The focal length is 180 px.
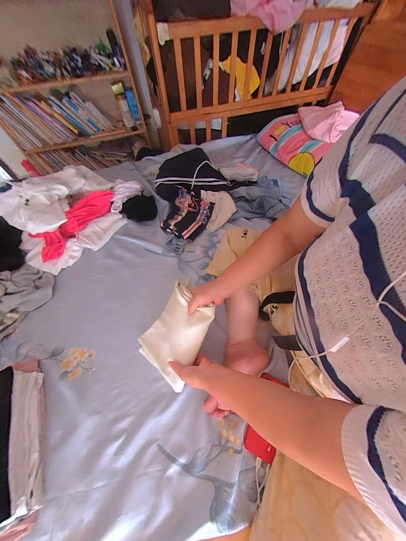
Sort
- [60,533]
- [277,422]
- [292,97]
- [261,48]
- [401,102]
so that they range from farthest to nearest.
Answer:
[292,97] → [261,48] → [60,533] → [277,422] → [401,102]

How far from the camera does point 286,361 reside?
0.46 metres

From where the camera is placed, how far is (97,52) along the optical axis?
3.140ft

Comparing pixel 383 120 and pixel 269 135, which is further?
pixel 269 135

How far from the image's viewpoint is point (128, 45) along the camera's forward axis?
127.2cm

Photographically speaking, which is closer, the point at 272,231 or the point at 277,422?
the point at 277,422

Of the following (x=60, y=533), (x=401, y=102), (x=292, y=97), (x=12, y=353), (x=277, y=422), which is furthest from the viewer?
(x=292, y=97)

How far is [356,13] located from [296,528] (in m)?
1.87

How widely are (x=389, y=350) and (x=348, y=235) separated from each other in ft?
0.42

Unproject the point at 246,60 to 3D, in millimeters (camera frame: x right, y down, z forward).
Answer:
(221, -1063, 889)

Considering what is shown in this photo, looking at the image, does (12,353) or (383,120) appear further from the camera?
(12,353)

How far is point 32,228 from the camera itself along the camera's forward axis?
0.61 meters

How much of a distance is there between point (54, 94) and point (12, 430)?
5.331ft

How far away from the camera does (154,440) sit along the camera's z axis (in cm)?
42.4

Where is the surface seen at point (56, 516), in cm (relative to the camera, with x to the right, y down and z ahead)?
(-30.6, 51.5, 36.7)

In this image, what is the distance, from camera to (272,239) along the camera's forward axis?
398mm

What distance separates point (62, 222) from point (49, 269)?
18.5cm

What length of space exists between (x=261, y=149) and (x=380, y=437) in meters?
1.27

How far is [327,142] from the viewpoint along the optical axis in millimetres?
851

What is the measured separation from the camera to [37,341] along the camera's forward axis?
21.61 inches

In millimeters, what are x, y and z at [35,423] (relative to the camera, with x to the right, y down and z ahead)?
(-410, 374, 429)

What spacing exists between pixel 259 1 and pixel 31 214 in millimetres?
1273

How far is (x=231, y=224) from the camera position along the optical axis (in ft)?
2.54
